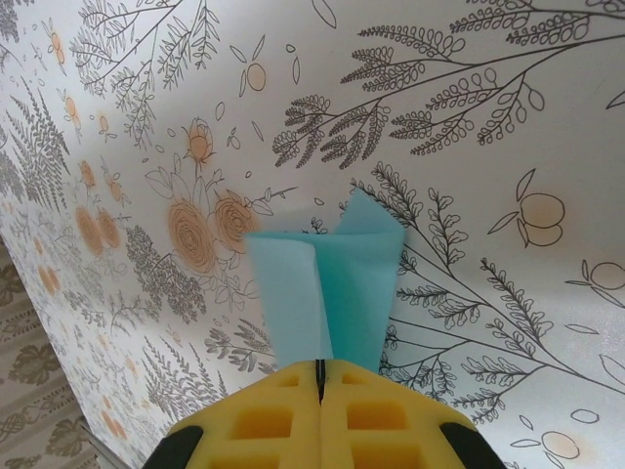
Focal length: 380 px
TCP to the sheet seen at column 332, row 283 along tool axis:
0.050 m
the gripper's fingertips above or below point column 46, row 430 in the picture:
above
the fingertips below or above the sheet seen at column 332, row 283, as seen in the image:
below
